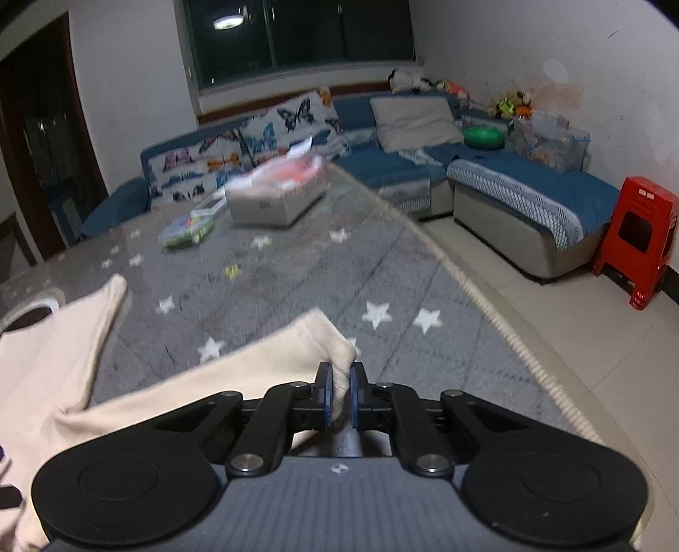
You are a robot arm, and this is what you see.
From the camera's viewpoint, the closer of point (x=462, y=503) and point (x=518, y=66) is point (x=462, y=503).
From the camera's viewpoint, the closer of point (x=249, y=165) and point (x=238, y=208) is point (x=238, y=208).
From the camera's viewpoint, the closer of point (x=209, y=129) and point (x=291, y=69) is point (x=209, y=129).
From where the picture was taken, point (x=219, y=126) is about 167 cm away.
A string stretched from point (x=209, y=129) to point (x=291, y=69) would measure 104 cm.
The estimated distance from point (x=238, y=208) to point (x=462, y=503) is 39 cm.
